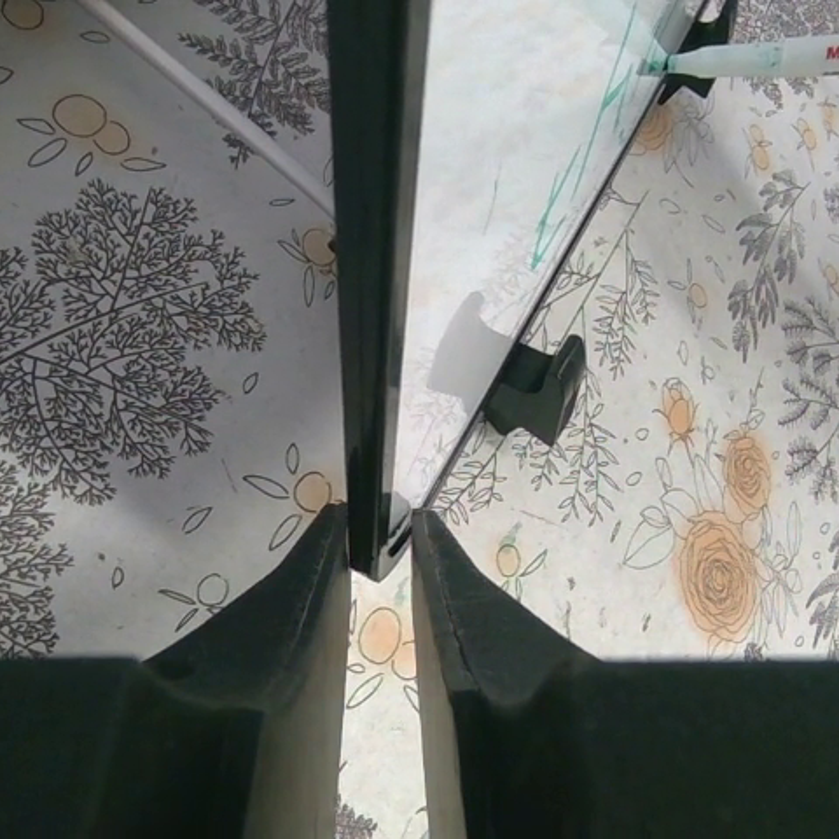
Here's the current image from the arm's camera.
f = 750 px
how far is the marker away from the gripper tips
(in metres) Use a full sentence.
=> From the end effector fingertips to the marker it is 0.169 m.
